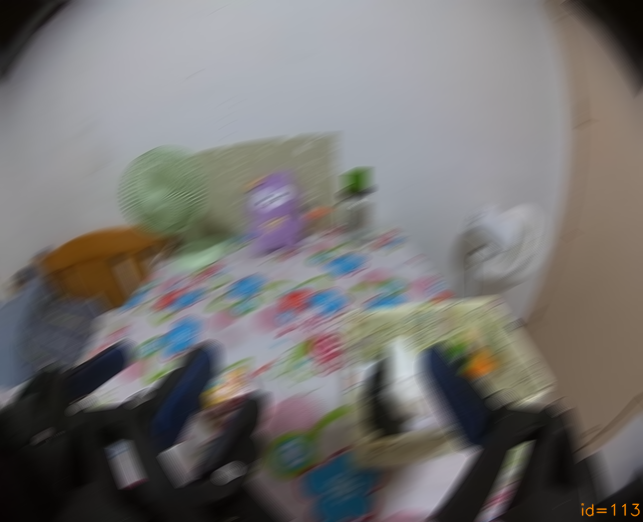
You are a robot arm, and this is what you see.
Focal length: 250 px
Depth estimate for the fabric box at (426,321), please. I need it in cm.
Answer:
27.4 centimeters.
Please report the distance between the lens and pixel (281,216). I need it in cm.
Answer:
61.3 centimeters.
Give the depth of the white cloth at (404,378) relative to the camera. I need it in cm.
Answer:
22.4 centimeters.
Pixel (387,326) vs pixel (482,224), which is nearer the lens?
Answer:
Pixel (387,326).
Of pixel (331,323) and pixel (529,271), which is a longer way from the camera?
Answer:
Pixel (529,271).
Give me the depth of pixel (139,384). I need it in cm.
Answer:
29.0 centimeters.
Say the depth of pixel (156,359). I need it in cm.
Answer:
33.9 centimeters.
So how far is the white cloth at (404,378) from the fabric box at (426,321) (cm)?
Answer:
8.1 centimeters.
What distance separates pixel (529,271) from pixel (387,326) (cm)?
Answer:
58.4 centimeters.
